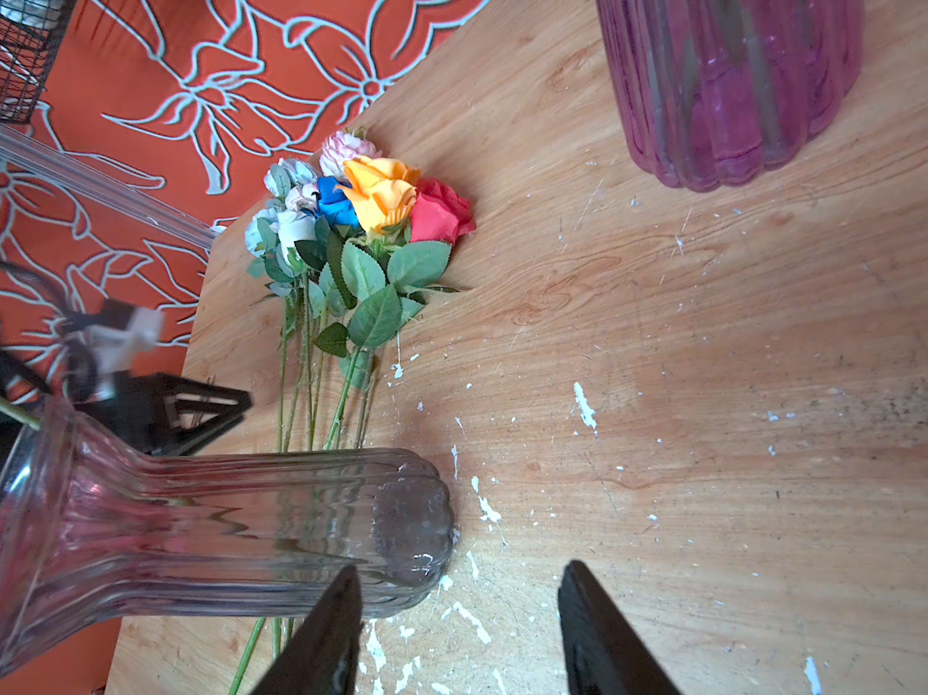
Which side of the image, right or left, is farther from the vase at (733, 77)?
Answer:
Left
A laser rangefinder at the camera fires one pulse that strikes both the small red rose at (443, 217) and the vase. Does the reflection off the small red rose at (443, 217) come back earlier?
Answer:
No
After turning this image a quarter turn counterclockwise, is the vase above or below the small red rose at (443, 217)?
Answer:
Above
